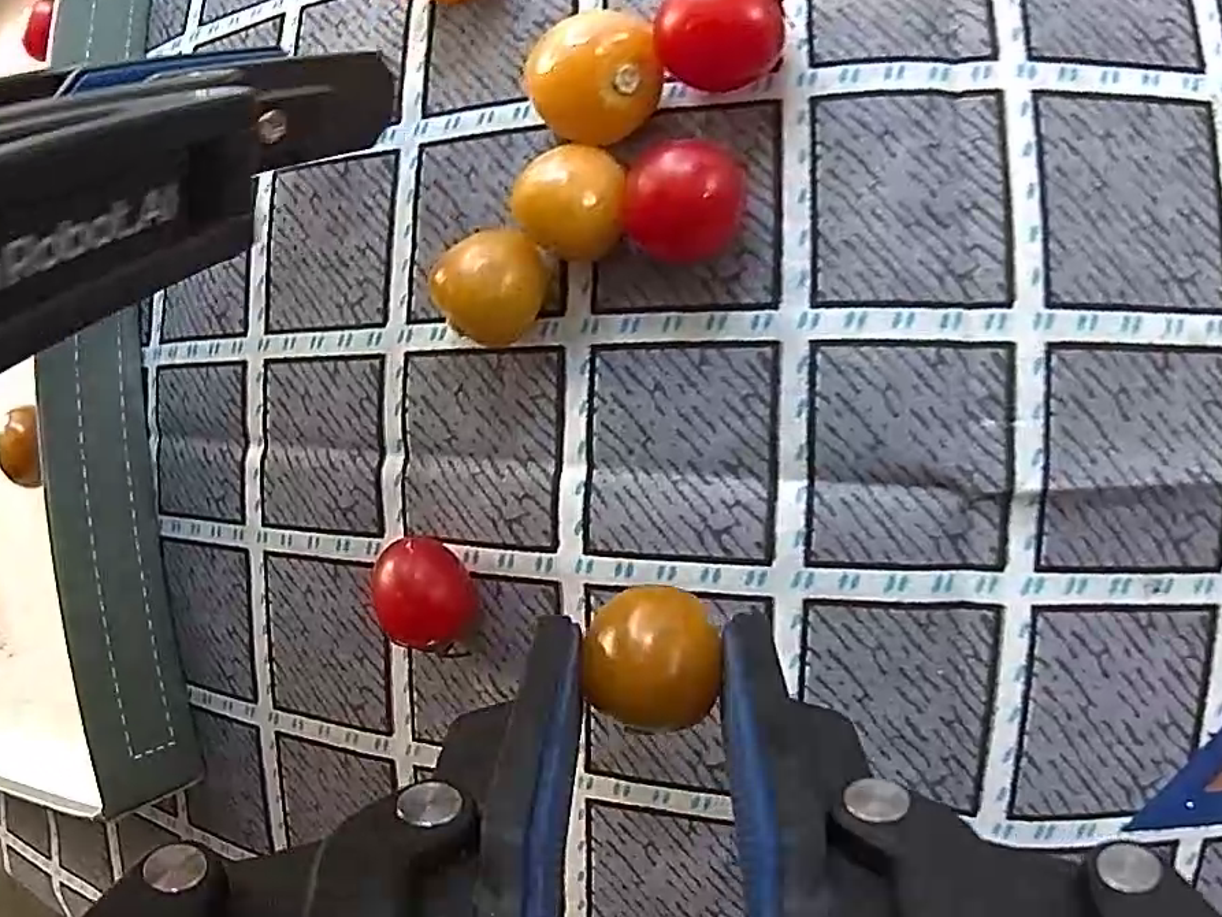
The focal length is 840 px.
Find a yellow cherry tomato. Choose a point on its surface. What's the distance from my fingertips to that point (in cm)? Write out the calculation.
Where the fingertips would meet: at (652, 661), depth: about 12.9 cm
Yellow cherry tomato: at (654, 643), depth: about 11.5 cm
Ahead = object depth - fingertip depth = 11.5 - 12.9 = -1.4 cm
Right of the fingertips: about 0.0 cm
Down from the fingertips: about -0.7 cm
Distance = sqrt(ahead^2 + right^2 + down^2) = sqrt((-1.4)^2 + 0.0^2 + (-0.7)^2) = 1.6 cm
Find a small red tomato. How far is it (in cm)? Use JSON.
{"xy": [716, 32], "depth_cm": 12.6}
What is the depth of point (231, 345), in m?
0.178
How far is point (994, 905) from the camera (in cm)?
6.0
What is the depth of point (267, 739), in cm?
17.7
